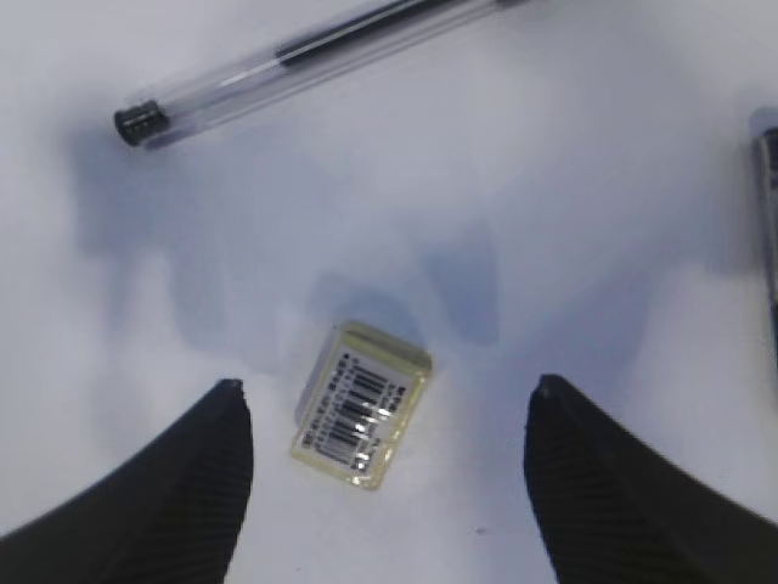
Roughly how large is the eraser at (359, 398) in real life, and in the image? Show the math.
Physical size: about 3.3 cm
Edges: (327, 472), (389, 333)
Size in pixels = sqrt((389 - 327)^2 + (472 - 333)^2) = 152 px
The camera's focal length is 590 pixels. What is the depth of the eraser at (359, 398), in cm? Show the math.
Depth = focal length * physical size / size in pixels = 590 * 3.3 / 152 = 12.8 cm
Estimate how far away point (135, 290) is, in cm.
14.4
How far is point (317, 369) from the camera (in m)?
0.14
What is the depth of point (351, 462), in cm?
13.1
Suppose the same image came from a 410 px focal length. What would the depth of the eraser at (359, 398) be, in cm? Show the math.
Depth = focal length * physical size / size in pixels = 410 * 3.3 / 152 = 8.9 cm
